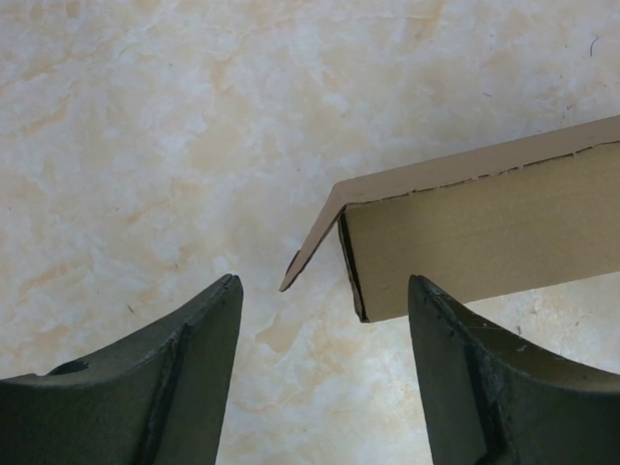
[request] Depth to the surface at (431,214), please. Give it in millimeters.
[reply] 189 mm
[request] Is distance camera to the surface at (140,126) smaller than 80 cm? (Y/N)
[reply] Y
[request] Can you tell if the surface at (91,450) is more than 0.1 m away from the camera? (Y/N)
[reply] N
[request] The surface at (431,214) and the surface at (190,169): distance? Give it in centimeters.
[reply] 26.9 cm
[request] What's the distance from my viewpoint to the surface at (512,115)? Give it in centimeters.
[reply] 37.4 cm
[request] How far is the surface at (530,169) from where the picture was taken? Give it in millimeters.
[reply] 186 mm
